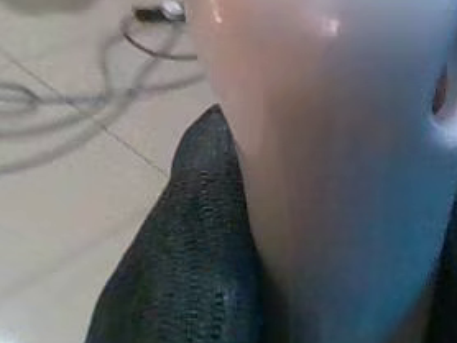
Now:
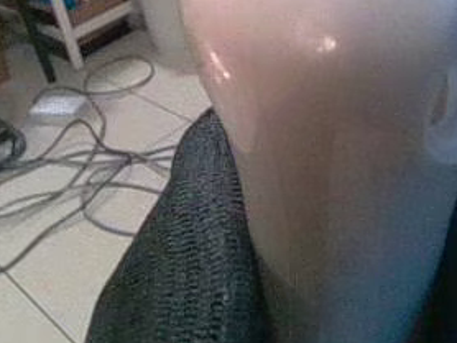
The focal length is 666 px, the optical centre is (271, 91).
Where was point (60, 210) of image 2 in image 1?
out of view
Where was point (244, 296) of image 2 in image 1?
on the gripper
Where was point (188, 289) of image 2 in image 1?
on the gripper
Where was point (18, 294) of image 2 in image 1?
out of view
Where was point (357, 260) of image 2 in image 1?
on the gripper
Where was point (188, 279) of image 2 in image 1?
on the gripper
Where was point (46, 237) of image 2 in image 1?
out of view
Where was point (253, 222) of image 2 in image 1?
on the gripper
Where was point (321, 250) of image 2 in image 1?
on the gripper
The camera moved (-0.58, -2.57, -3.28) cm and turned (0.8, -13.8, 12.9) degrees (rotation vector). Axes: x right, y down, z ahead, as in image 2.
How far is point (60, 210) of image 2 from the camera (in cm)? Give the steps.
In image 1: out of view, so can't triangulate
Depth ≈ 128.4 cm
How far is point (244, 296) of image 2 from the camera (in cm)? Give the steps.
In image 1: it moves with the camera, so can't triangulate
Depth ≈ 6.1 cm
